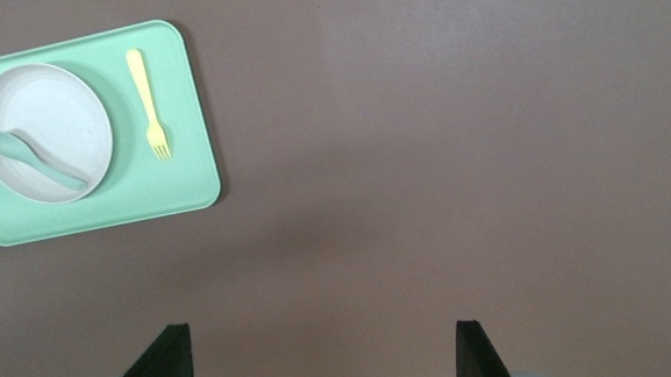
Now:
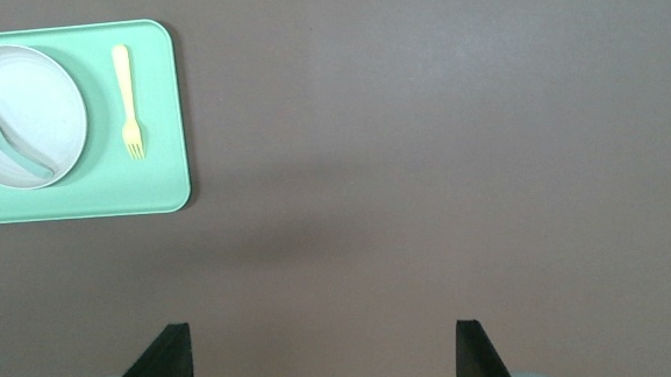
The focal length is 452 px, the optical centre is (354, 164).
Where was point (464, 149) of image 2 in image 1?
[489, 110]
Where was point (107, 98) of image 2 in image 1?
[128, 104]
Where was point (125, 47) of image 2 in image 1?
[138, 50]
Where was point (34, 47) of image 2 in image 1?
[51, 62]
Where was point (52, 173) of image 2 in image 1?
[86, 185]
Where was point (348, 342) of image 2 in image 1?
[394, 316]
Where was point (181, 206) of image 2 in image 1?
[214, 201]
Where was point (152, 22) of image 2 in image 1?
[162, 22]
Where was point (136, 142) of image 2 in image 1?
[162, 143]
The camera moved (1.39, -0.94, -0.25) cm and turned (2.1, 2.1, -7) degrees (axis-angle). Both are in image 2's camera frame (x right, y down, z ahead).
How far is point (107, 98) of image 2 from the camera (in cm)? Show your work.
In image 1: (128, 104)
Lens distortion: small
Corrected for the turn = (128, 104) rotated by (-2.1, -2.1, 7) degrees = (116, 91)
Shift in x = 116 − 107 = 9 px, too small to triangulate
Depth ≈ 62.3 cm
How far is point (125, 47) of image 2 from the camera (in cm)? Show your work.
In image 1: (138, 50)
Lens distortion: small
Corrected for the turn = (138, 50) rotated by (-2.1, -2.1, 7) degrees = (134, 39)
Shift in x = 134 − 125 = 9 px, too small to triangulate
Depth ≈ 61.0 cm
